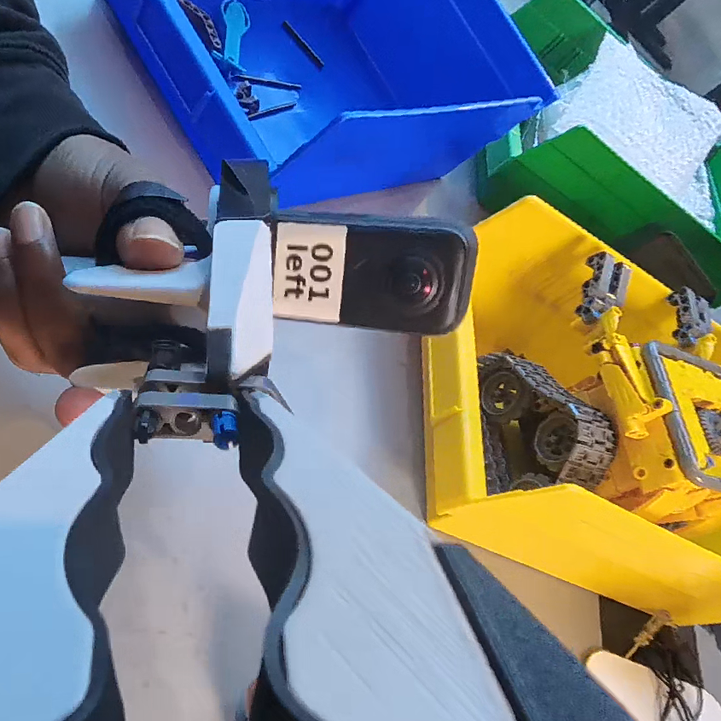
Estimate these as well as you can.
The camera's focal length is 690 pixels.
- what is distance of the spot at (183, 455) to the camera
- It's about 34.4cm away.
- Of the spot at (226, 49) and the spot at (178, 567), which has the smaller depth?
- The spot at (178, 567) is the nearer one.
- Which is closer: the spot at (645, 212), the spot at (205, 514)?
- The spot at (205, 514).
